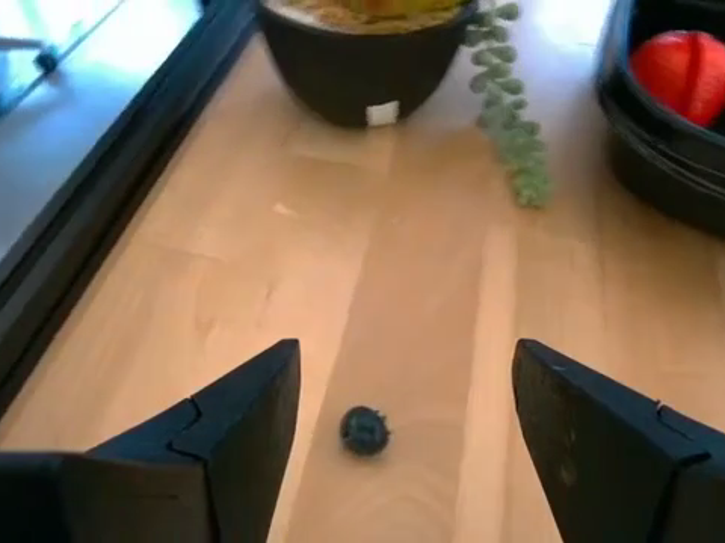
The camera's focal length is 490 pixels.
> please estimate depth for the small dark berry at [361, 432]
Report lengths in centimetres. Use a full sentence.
Relative to the camera, the small dark berry at [361, 432] sits at a depth of 14.9 centimetres.
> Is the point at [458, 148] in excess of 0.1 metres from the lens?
Yes.
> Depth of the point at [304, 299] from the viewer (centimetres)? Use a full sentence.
From the lens, the point at [304, 299] is about 18.3 centimetres away.
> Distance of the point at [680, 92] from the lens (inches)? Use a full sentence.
The range from the camera to the point at [680, 92] is 8.5 inches.
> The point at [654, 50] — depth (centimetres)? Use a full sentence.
In this image, the depth of the point at [654, 50] is roughly 22.2 centimetres.
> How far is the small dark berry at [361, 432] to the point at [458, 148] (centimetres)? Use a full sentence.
The distance separating the small dark berry at [361, 432] and the point at [458, 148] is roughly 14.5 centimetres.
